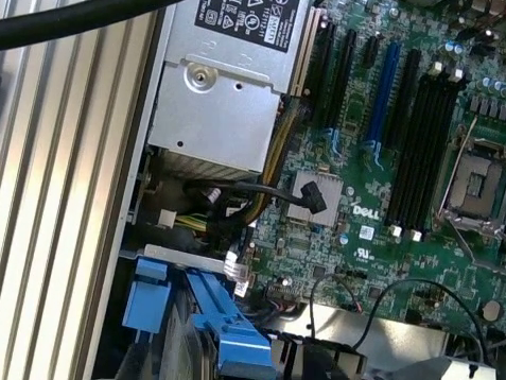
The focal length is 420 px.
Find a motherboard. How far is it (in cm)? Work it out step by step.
Position in the image: (407, 138)
Opposite edges: (386, 285), (427, 8)
Size in the image = √((427 − 386)² + (285 − 8)²) = 280 px
Actual size ≈ 26.0 cm
Depth = focal length × actual size ÷ size in the image = 420 × 26.0 ÷ 280 = 39.0 cm
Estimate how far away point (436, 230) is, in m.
0.40
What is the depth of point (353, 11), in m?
0.37
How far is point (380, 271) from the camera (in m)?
0.40
